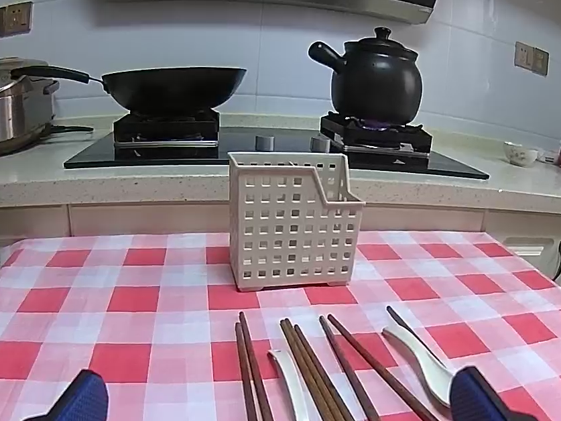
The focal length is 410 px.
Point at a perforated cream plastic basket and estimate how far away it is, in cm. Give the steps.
Location: (293, 211)
Opposite edges: (229, 221), (360, 220)
Size in pixels = √((360 − 229)² + (221 − 220)²) = 131 px
Real size ≈ 14.9 cm
Distance = focal length × real size ÷ size in pixels = 410 × 14.9 ÷ 131 = 46.6 cm
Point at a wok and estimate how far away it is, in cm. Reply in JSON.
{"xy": [159, 93], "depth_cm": 71.9}
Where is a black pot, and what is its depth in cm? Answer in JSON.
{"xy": [375, 74], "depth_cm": 79.3}
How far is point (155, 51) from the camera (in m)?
1.01
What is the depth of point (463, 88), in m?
1.19
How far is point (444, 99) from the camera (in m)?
1.20
